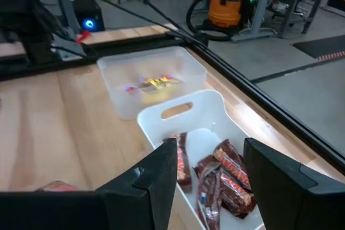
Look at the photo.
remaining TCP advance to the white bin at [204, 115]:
0.239 m.
